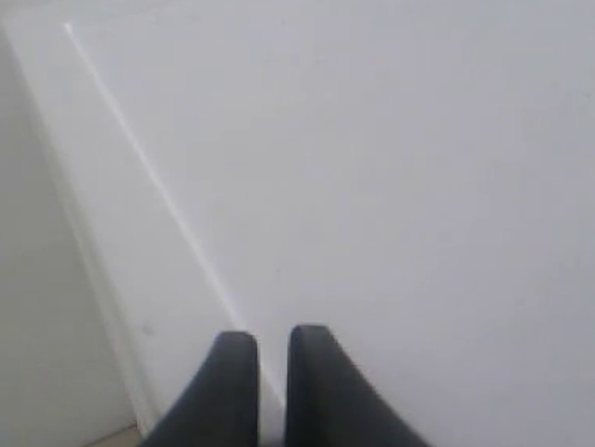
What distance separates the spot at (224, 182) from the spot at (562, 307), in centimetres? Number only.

8.3

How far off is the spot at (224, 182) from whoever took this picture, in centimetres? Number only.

19.3

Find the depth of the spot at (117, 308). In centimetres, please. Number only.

15.4

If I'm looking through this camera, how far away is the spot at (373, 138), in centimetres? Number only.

20.6

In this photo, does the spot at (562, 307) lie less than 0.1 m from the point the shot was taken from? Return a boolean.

False

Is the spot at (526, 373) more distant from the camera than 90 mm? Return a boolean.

True

